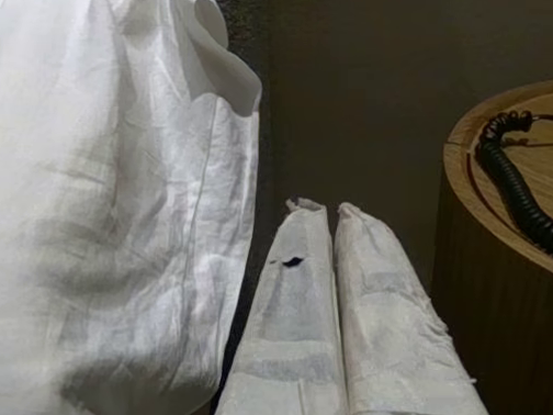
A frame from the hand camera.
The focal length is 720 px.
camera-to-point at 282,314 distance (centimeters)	10
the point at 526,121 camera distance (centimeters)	53
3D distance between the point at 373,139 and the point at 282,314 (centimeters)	76
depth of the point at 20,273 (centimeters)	30
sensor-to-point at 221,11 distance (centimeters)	49
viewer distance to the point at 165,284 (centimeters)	39
